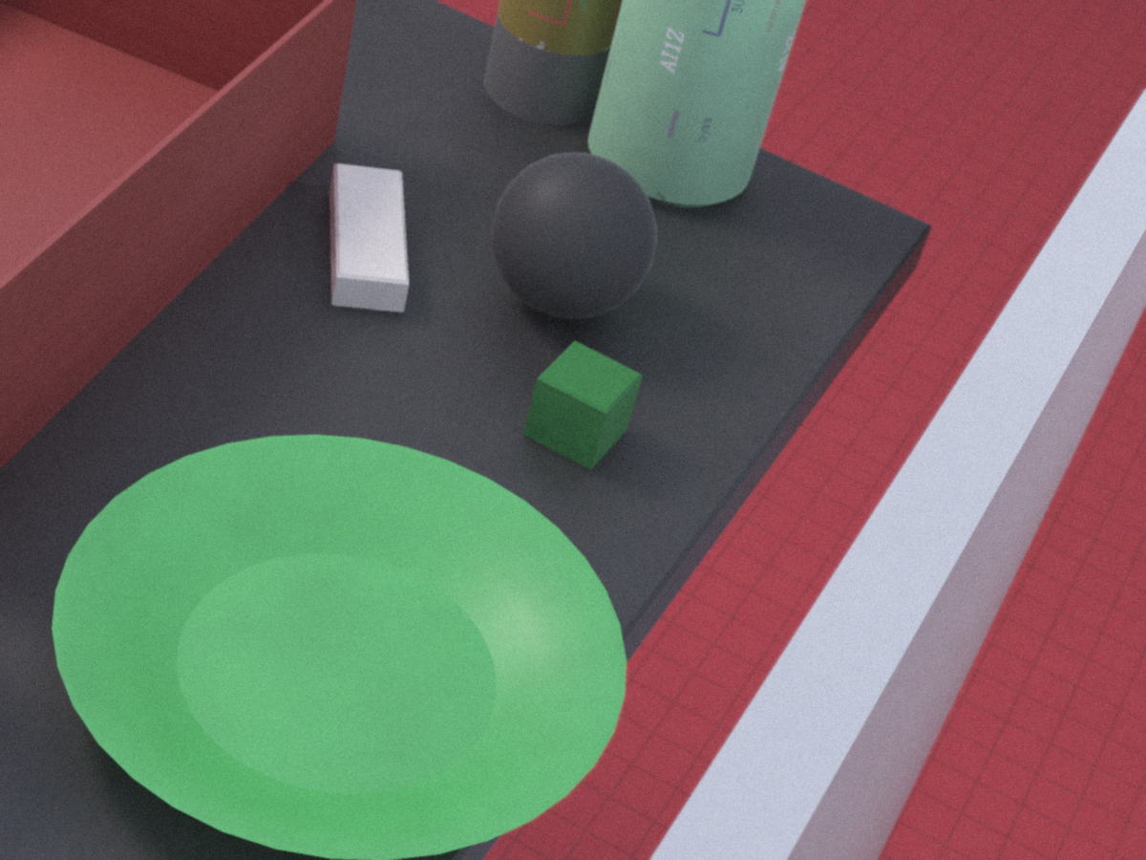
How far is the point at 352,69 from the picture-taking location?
1.025 meters

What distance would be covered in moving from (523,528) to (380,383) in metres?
0.114

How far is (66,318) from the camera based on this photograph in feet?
2.523

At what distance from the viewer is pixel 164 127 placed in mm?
949

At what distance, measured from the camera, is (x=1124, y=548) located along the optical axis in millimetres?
2119

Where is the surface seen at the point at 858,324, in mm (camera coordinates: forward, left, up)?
(953, -131, 48)

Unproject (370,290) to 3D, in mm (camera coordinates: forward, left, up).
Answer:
(875, 86, 59)

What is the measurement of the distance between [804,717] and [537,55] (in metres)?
0.658

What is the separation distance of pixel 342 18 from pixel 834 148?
1741 mm

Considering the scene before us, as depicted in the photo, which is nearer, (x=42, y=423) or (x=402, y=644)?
(x=402, y=644)

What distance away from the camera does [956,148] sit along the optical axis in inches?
104.75

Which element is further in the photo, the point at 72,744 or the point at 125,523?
the point at 125,523

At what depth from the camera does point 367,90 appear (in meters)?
1.014

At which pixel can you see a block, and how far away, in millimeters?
[582,404], 818 millimeters

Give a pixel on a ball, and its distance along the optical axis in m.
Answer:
(574, 235), 0.858 m

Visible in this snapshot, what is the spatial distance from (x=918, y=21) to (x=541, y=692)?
7.649 ft

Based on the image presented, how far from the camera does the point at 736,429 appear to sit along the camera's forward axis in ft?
2.867

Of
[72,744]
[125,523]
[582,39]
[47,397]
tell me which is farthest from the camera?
[582,39]

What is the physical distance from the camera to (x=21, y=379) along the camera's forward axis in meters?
0.753
